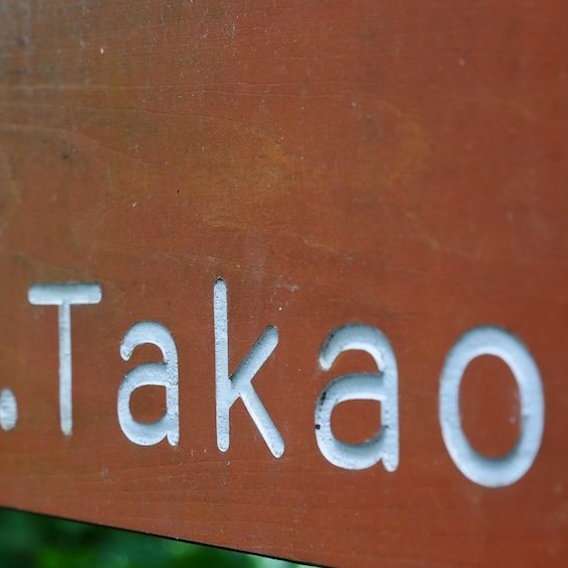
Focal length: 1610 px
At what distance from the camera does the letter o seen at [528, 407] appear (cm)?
About 44.6 cm.
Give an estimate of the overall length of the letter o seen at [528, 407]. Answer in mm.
It's 45 mm long.
